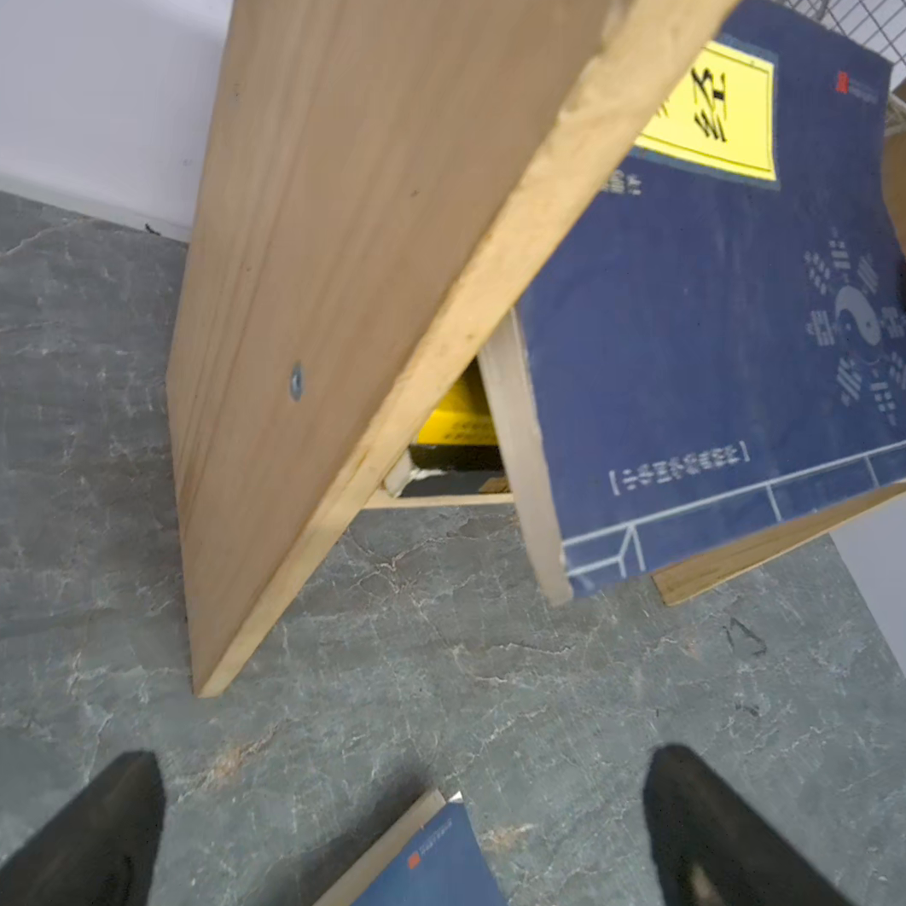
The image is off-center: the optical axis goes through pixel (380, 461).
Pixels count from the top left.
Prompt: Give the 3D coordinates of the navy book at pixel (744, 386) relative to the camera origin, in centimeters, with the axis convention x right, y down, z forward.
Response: [8.4, -1.6, 13.9]

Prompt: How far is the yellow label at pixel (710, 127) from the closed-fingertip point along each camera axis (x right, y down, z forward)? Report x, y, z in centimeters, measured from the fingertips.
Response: [8.3, -13.1, 5.5]

